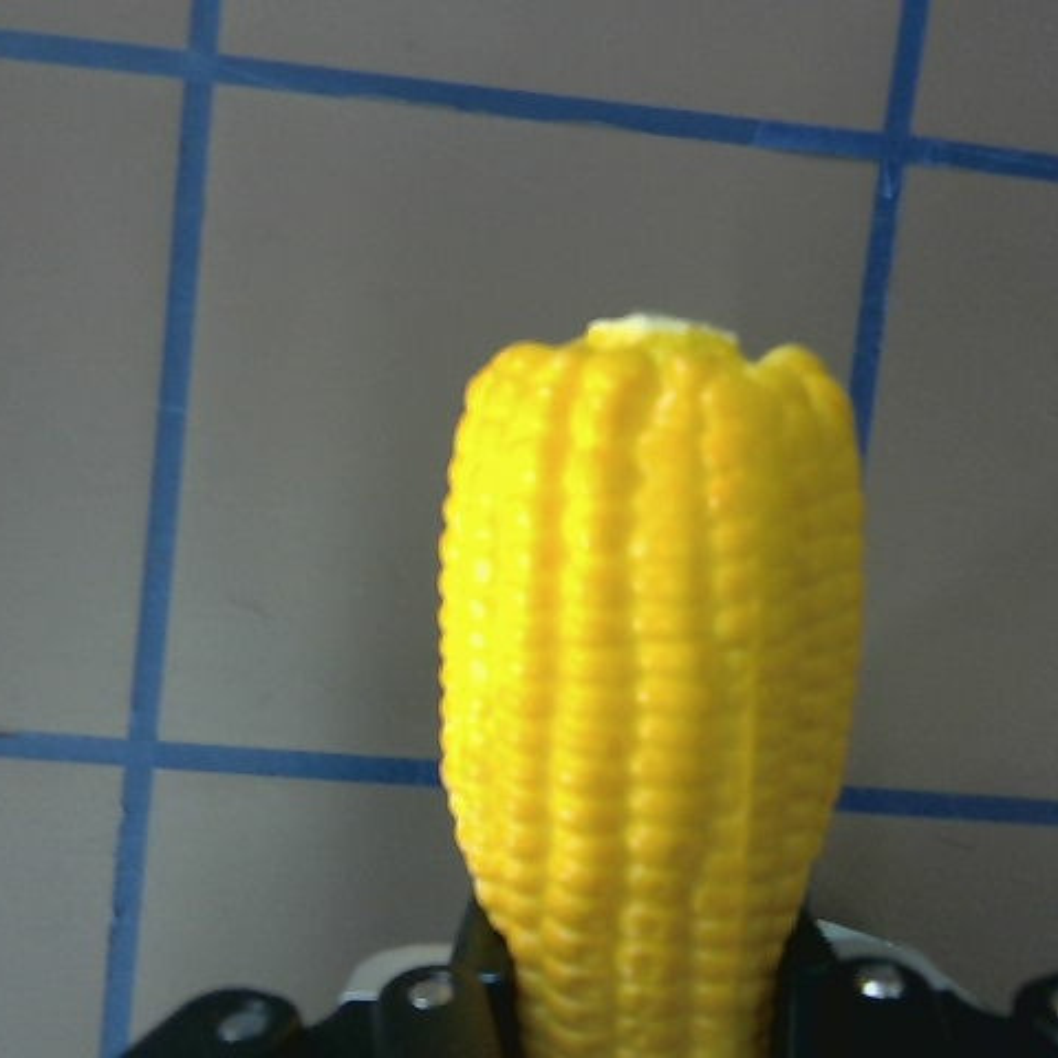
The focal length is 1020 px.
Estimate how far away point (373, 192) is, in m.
0.352
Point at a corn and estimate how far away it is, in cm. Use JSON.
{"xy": [651, 578], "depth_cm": 10.9}
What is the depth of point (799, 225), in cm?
36.3
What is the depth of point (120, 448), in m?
0.352
